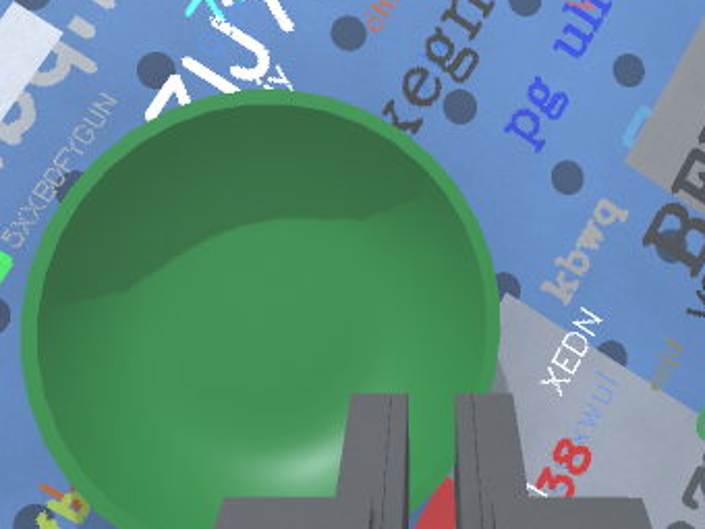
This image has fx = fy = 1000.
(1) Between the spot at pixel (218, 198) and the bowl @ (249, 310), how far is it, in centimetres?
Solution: roughly 2.5 centimetres
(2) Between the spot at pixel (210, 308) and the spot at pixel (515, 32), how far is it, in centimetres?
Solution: roughly 9.5 centimetres
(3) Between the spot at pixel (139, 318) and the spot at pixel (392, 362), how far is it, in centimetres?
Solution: roughly 5.5 centimetres
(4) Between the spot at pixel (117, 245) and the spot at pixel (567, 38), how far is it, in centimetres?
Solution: roughly 11.4 centimetres
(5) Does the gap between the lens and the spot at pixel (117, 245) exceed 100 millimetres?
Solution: yes
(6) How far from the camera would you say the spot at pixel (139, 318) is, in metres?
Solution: I'd say 0.215 metres.
